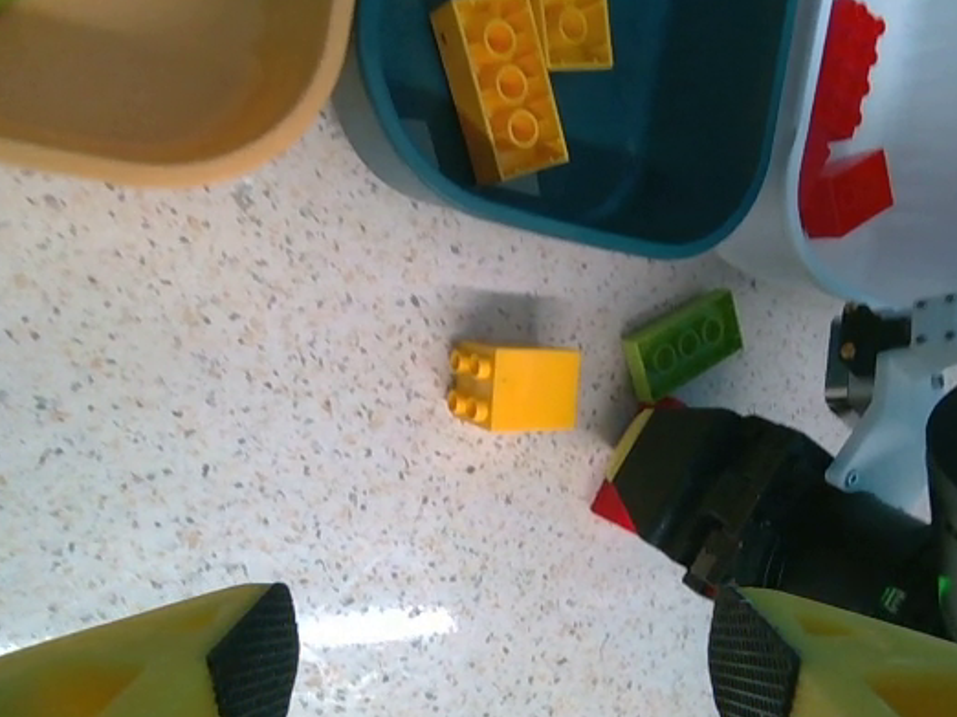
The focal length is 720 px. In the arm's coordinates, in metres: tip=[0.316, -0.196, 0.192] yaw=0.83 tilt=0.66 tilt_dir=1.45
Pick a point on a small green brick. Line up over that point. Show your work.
Small green brick: at (695, 338)
Spot straight below the gripper: (228, 411)
Gap right in the picture ≈ 0.207 m
Gap up in the picture ≈ 0.018 m
Picture right, in the arm's axes = (cos(yaw), sin(yaw)) = (cos(0.83), sin(0.83)) = (0.675, 0.738)
Picture up, in the arm's axes = (-sin(yaw), cos(yaw)) = (-0.738, 0.675)
Move = gap right × picture right + gap up × picture up = 0.207 × (0.675, 0.738) + 0.018 × (-0.738, 0.675) = (0.126, 0.165) m
Target = tip + move = (0.316, -0.196) + (0.126, 0.165) = (0.442, -0.031) m
Distance to move = √(0.126² + 0.165²) = 0.208 m
Already lined up (within 0.02 m)? 0.208 ≥ 0.02, so no
